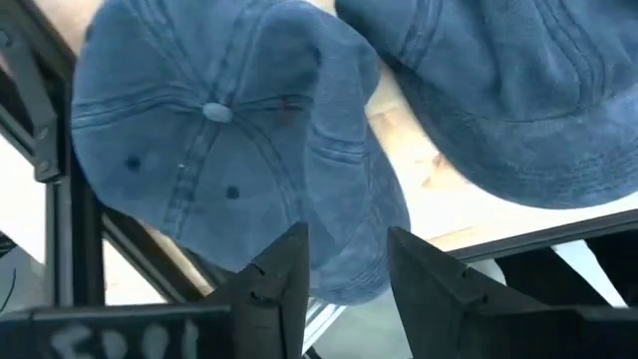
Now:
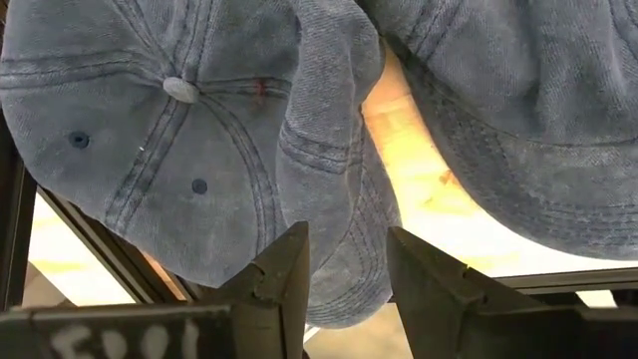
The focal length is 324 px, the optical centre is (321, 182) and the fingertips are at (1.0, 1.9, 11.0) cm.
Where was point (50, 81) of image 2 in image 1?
[114, 117]
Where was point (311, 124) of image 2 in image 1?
[335, 126]
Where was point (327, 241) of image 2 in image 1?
[350, 223]
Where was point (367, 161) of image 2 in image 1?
[373, 153]
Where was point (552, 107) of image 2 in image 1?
[513, 93]
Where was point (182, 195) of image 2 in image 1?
[220, 201]
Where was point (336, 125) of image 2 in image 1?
[354, 125]
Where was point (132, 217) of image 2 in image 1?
[184, 223]
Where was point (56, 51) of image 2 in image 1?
[117, 93]
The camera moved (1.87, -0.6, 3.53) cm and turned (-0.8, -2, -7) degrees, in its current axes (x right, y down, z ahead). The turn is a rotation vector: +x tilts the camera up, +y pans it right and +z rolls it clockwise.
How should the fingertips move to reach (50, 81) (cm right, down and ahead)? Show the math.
Same point in image 1: (114, 117)
Lens distortion: small
Without the rotation = (114, 117) rotated by (0.8, 2, 7) degrees = (138, 90)
Shift in x = 138 - 50 = 88 px
Pixels from centre = 138 - 321 = -183 px
Depth = (focal length · move right - pixels from centre · move ahead) / shift = (324 · 1.87 - (-183) · 3.53) / 88 = (605.88 - (-645.99)) / 88 = 1251.87 / 88 = 14.2 cm
Right of the camera ≈ -12.1 cm
Down from the camera ≈ -4.5 cm
From the fingertips = (right, down, depth) - fingertips = (-12.1, -4.5, 14.2) - (1.0, 1.9, 11.0) = (-13.1, -6.4, 3.2) cm
Between the fingers? no
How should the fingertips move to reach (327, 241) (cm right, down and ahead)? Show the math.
Same point in image 1: (350, 223)
Lens distortion: small
Without the rotation = (350, 223) rotated by (0.8, 2, 7) degrees = (356, 222)
Shift in x = 356 - 327 = 29 px
Pixels from centre = 356 - 321 = 35 px
Depth = (focal length · move right - pixels from centre · move ahead) / shift = (324 · 1.87 - 35 · 3.53) / 29 = (605.88 - 123.55) / 29 = 482.33 / 29 = 16.6 cm
Right of the camera = (x - centre x) · depth / focal length = (327 - 321) · 16.6 / 324 = 0.3 cm
Down from the camera = (y - centre y) · depth / focal length = (241 - 182) · 16.6 / 324 = 3.0 cm
From the fingertips = (right, down, depth) - fingertips = (0.3, 3.0, 16.6) - (1.0, 1.9, 11.0) = (-0.7, 1.1, 5.6) cm
Between the fingers? no
